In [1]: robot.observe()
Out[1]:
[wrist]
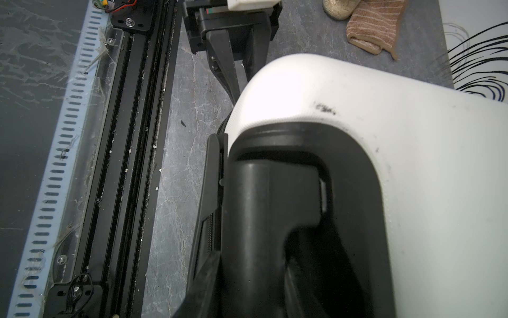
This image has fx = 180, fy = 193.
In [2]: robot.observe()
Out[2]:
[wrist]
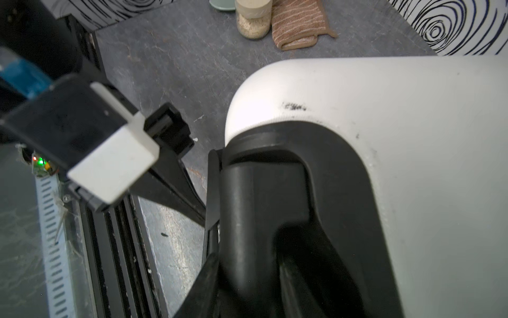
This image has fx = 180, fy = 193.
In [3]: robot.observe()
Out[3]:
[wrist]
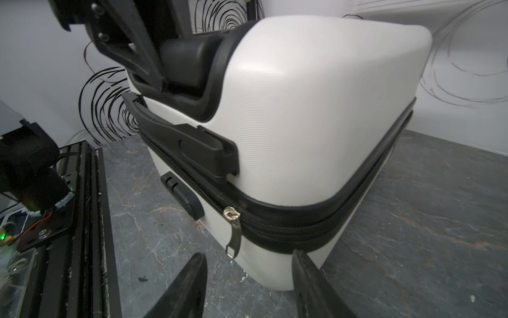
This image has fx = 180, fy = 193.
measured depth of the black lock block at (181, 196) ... 19.1 cm
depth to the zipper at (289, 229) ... 11.6 cm
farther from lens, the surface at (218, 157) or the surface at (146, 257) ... the surface at (146, 257)
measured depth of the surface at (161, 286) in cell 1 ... 28.3 cm
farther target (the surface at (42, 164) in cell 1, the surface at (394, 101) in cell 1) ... the surface at (42, 164) in cell 1
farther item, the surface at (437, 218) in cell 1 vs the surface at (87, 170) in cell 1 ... the surface at (87, 170) in cell 1
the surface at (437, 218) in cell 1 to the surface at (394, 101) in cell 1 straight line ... 5.3 cm
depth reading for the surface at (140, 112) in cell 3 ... 16.9 cm
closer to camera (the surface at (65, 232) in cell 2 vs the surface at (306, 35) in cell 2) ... the surface at (65, 232) in cell 2
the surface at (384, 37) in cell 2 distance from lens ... 42.4 cm
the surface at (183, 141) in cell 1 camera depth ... 33.0 cm
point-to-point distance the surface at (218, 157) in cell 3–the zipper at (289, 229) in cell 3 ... 6.4 cm
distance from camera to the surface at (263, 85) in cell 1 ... 9.1 cm
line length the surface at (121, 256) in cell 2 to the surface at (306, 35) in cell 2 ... 56.5 cm
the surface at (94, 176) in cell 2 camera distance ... 7.8 cm
